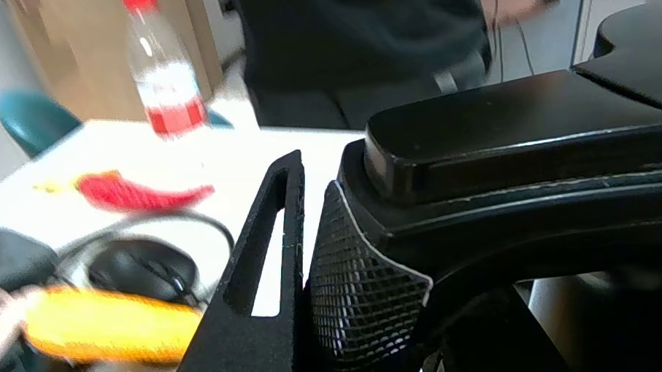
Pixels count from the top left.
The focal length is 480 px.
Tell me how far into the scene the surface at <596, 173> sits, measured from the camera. 0.064 metres
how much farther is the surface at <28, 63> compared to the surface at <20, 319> 1.460 metres
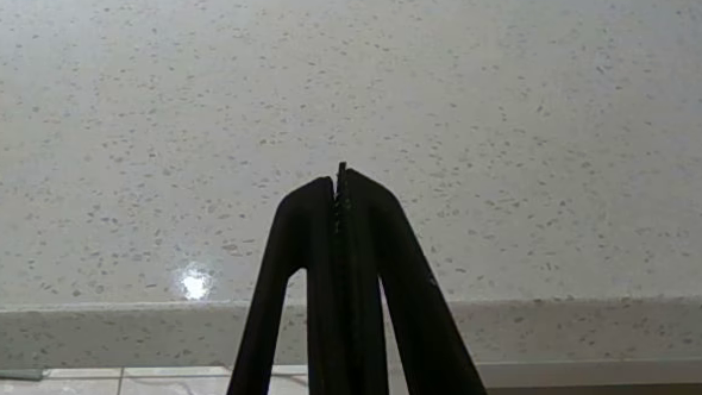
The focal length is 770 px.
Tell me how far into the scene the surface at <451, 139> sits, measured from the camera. 0.356 metres
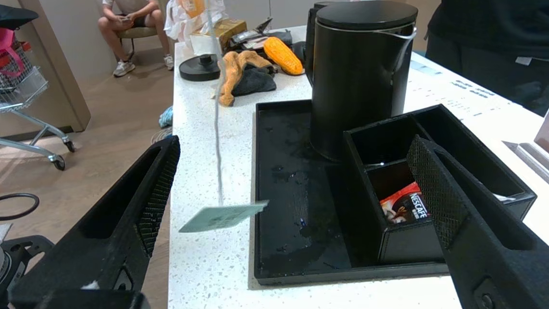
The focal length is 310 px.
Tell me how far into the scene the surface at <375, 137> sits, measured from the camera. 0.395 metres
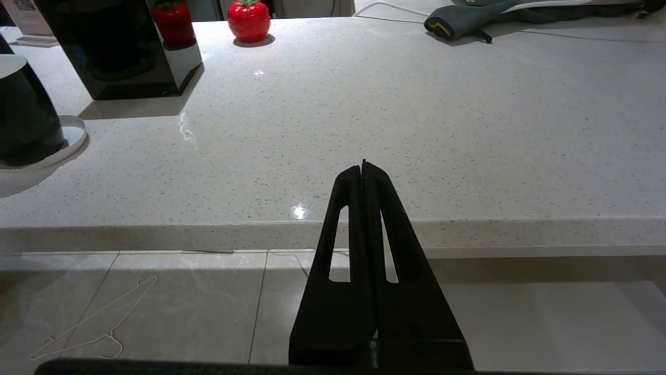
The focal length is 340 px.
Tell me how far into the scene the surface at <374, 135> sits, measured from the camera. 0.369 metres
